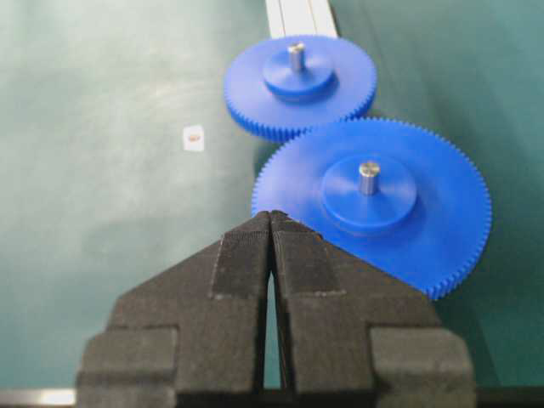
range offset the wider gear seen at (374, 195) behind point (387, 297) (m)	0.25
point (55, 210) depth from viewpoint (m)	0.45
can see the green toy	false
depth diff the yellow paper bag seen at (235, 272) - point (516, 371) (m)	not visible
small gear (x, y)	(298, 85)
